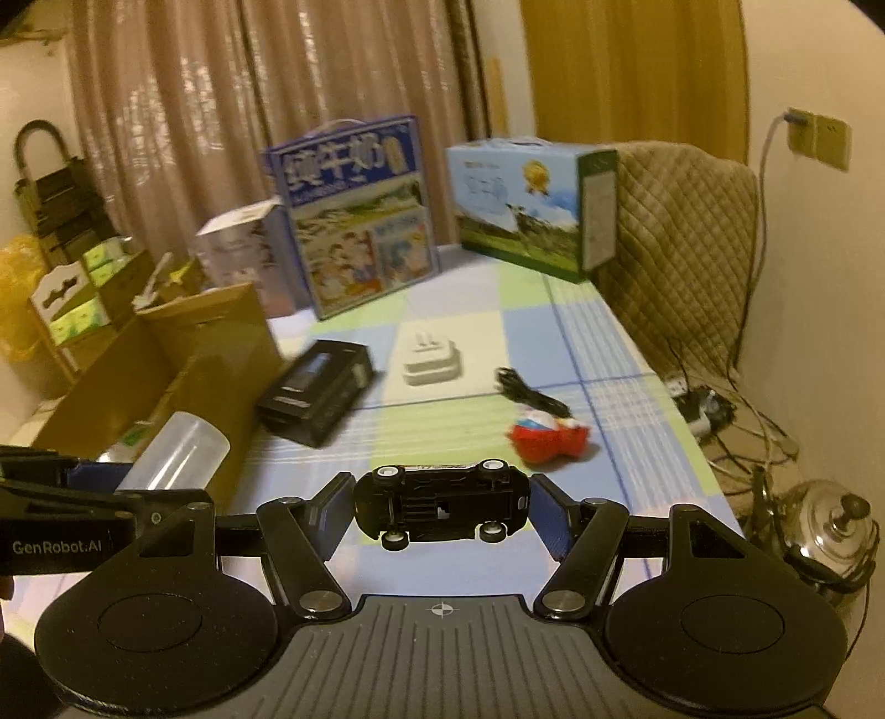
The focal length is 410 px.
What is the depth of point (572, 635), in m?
0.049
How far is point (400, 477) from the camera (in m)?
0.128
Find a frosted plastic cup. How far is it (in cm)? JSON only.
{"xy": [186, 453], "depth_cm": 17.7}
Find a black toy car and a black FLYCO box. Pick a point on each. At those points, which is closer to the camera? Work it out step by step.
Black toy car: pixel (401, 503), depth ≈ 12.8 cm
Black FLYCO box: pixel (305, 402), depth ≈ 40.6 cm
Compare the depths: 12.8 < 40.6
Closer: black toy car
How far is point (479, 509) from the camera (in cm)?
12.8
